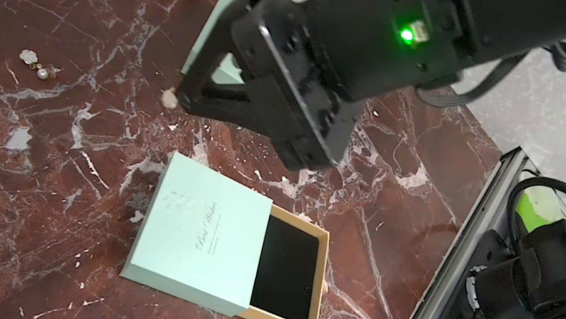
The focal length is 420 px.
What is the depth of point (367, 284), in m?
0.436
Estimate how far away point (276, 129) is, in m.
0.169
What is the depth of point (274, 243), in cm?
37.2
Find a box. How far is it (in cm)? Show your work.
Pixel: (221, 250)
Opposite edges: (147, 213), (323, 285)
Apparent span = sqrt((323 - 147)^2 + (285 - 213)^2) = 190 px
Actual span ≈ 16.2 cm
Depth = focal length * actual span / apparent span = 420 * 16.2 / 190 = 35.8 cm
